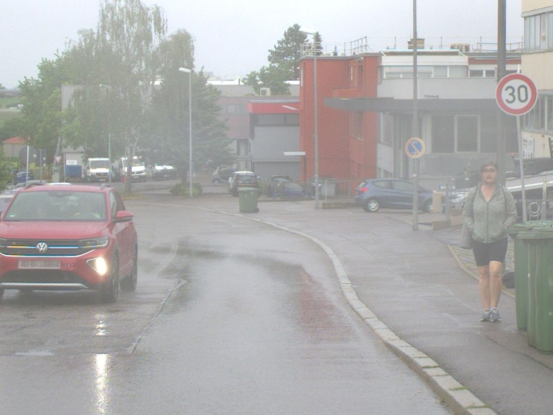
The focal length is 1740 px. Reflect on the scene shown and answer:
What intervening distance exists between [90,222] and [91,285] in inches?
34.5

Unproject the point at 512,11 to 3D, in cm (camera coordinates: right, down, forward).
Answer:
(333, -275, 2469)

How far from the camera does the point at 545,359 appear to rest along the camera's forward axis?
560 inches

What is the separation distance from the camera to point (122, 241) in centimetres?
2303

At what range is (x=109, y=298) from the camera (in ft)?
74.9

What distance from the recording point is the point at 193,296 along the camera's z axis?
22.9 meters

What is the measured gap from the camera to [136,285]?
77.3 feet

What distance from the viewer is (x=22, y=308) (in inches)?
833

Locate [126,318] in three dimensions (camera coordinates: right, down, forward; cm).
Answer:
(-169, 125, 1972)

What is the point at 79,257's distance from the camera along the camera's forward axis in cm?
2262

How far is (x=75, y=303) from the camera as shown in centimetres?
2263

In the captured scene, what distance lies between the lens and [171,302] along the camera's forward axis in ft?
74.7

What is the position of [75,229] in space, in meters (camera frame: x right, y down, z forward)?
(-2.66, 0.29, 23.04)
